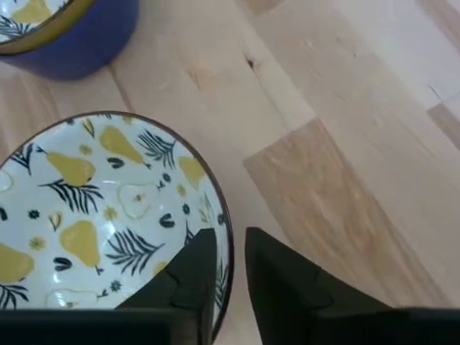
distance from fingertips to the patterned mini bowl @ x=1, y=27: 22 centimetres
horizontal and vertical TCP correction for the solid blue mini bowl @ x=85, y=47: 8 centimetres left, 7 centimetres up
